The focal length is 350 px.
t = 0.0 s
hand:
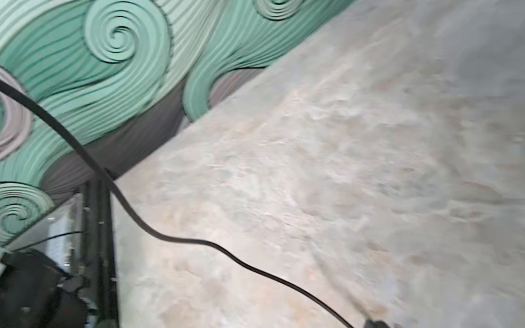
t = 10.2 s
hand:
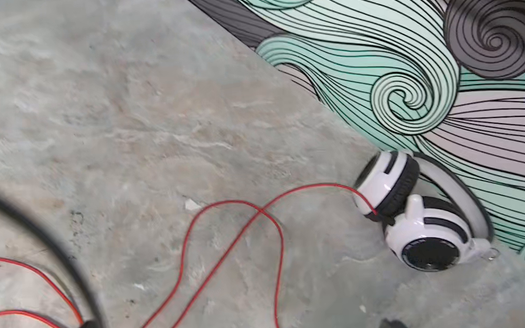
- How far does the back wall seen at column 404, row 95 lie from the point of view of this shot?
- 58 cm
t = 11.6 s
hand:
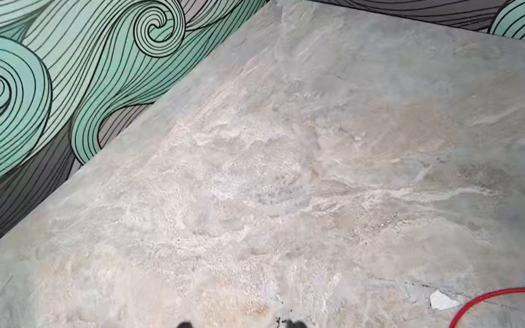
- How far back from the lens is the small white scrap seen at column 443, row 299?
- 32 cm
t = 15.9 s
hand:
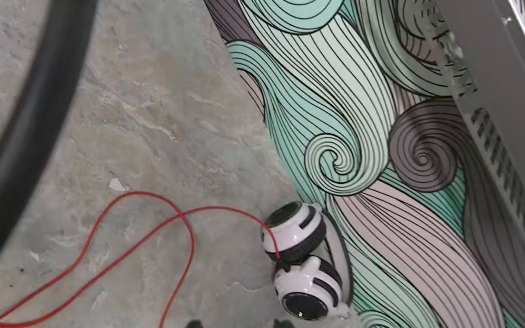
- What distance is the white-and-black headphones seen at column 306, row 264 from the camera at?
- 51 cm
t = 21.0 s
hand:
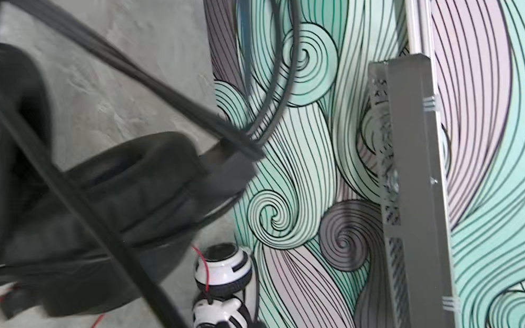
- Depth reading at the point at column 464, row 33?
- 52 cm
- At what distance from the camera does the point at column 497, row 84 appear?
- 52 cm
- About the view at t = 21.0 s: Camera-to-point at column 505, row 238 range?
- 55 cm
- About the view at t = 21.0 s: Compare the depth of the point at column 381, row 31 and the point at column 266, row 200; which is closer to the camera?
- the point at column 381, row 31
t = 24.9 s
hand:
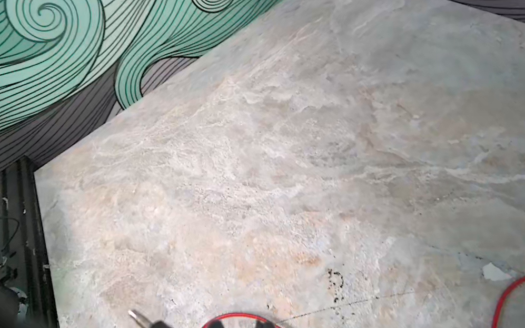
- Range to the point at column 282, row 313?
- 37 cm
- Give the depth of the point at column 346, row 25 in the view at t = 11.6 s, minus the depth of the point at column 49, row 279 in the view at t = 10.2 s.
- 22 cm
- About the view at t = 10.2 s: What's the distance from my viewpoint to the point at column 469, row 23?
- 48 cm
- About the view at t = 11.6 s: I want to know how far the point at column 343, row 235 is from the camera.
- 38 cm
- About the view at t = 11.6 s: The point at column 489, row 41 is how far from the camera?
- 46 cm
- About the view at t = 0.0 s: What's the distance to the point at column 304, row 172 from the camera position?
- 48 cm
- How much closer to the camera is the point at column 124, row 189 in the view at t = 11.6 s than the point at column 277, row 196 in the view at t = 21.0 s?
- 17 cm
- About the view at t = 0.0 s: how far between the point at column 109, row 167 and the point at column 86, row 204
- 9 cm
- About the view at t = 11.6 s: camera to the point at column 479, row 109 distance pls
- 41 cm
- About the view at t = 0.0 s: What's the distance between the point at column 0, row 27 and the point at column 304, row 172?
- 51 cm
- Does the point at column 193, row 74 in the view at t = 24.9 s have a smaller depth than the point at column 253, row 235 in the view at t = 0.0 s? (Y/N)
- N
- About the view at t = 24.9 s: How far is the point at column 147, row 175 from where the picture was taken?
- 53 cm
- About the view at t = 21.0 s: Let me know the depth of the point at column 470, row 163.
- 55 cm
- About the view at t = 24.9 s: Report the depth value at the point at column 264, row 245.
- 42 cm
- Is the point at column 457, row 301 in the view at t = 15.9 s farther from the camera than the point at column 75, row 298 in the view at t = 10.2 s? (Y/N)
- Y
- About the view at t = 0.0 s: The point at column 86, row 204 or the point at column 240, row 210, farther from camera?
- the point at column 86, row 204
